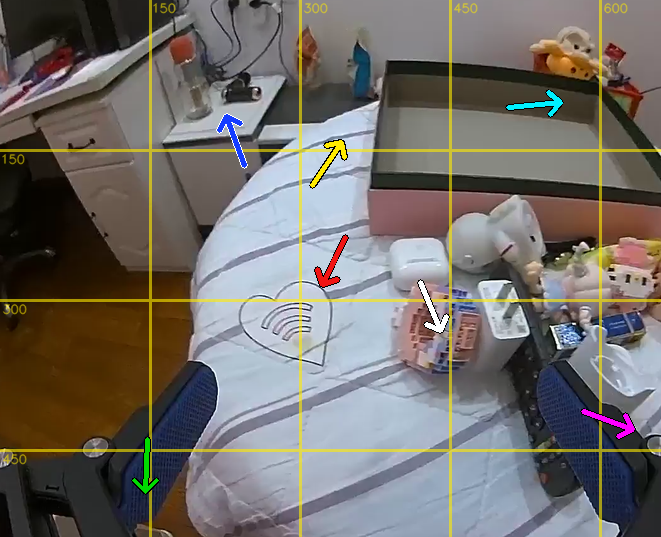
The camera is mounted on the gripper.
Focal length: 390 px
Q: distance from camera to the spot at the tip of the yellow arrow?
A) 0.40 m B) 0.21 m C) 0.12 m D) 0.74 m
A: A
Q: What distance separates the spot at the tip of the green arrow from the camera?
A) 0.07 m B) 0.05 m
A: A
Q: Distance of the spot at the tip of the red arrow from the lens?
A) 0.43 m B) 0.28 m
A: B
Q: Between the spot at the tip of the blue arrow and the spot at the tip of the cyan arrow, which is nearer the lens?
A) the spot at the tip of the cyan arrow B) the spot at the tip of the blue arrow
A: A
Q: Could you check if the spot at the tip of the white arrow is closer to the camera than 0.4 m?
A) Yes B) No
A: A
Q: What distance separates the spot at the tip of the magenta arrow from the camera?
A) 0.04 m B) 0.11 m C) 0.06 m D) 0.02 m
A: C
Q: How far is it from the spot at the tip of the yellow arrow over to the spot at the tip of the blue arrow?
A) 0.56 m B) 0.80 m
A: B
